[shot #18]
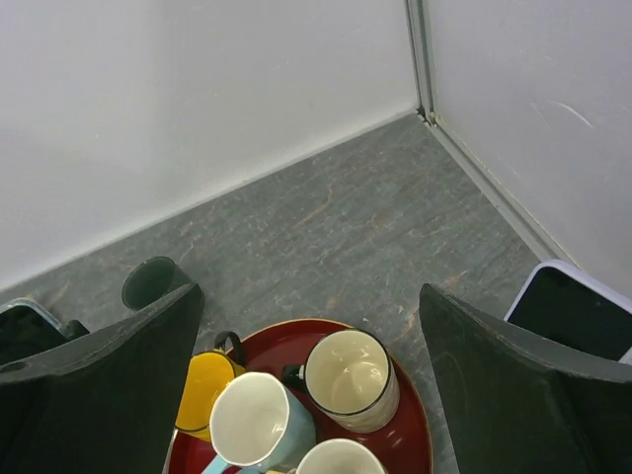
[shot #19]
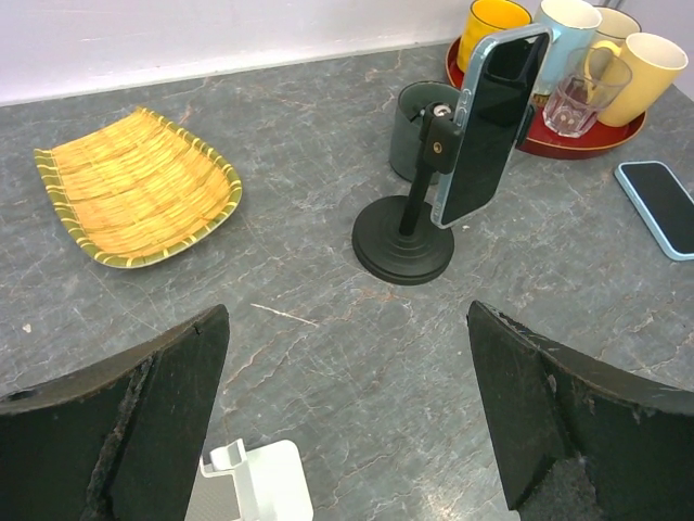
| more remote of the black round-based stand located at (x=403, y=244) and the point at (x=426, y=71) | The point at (x=426, y=71). |
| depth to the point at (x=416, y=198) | 40.2 cm. |
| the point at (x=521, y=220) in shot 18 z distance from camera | 53.9 cm. |
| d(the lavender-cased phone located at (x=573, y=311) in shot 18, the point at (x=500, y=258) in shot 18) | 24.9 cm. |
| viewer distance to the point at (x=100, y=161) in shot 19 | 46.9 cm. |
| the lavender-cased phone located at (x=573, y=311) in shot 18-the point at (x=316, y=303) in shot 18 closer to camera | The lavender-cased phone located at (x=573, y=311) in shot 18. |
